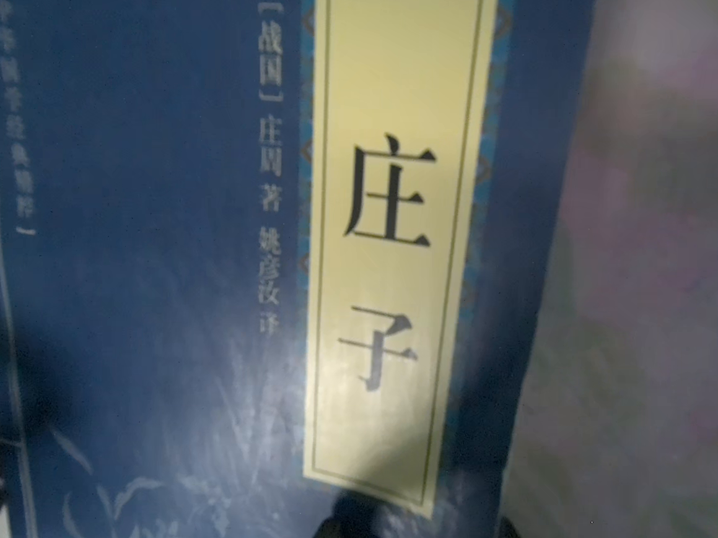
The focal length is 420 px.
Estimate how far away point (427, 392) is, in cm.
7.5
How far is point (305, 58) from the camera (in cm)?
7.0
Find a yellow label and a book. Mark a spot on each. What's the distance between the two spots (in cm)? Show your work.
Yellow label: pixel (401, 23), depth ≈ 6.4 cm
Book: pixel (269, 105), depth ≈ 7.3 cm
Difference across the image ≈ 2.4 cm
Depth difference = 7.3 − 6.4 = 0.9 cm
Distance = √(difference across the image² + depth difference²) = √(2.4² + 0.9²) = 2.6 cm
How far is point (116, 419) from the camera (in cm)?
9.8
